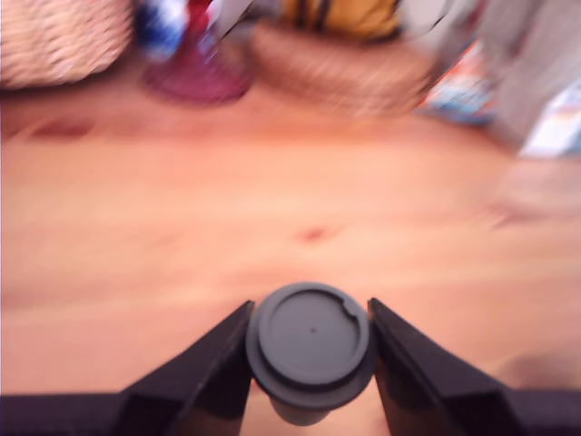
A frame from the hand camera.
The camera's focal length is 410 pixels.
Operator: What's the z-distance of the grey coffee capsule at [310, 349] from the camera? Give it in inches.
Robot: Approximately 3.8 in.
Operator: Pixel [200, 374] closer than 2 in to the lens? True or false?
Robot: False.
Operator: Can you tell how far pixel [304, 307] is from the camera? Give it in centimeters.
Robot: Close to 10.6 cm.
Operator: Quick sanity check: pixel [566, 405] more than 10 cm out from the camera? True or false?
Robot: False.
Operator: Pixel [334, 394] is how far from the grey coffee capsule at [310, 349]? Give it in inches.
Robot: It comes to 0.4 in.
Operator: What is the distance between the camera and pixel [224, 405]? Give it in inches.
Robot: Approximately 3.8 in.
